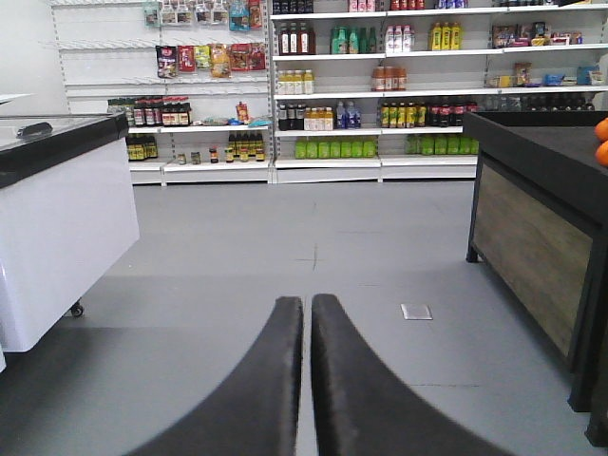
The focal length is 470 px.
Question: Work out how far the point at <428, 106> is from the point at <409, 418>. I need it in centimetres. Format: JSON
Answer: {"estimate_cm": 412}

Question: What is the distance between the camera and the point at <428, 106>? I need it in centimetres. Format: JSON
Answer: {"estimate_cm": 394}

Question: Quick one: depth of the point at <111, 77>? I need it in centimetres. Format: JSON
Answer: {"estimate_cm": 413}

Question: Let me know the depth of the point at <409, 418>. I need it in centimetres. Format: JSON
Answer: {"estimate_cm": 7}

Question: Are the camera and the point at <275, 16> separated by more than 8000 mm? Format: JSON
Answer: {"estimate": false}

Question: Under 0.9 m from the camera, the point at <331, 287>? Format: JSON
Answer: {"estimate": false}

